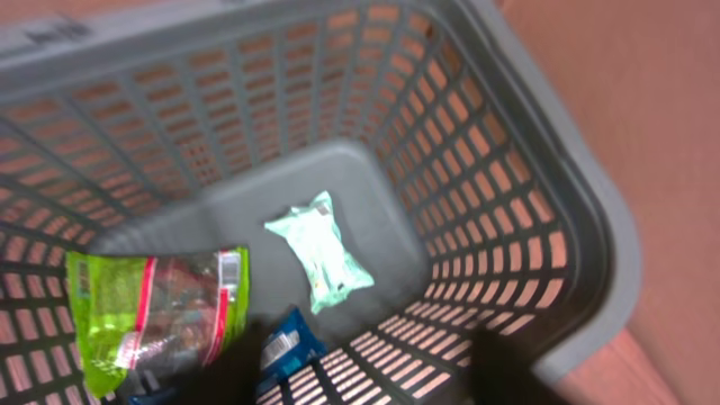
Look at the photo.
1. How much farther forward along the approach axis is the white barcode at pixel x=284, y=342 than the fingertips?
20.2cm
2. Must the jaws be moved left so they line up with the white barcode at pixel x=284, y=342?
yes
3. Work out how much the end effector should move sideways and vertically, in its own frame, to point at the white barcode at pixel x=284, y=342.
8.0cm to the left / 22.1cm down
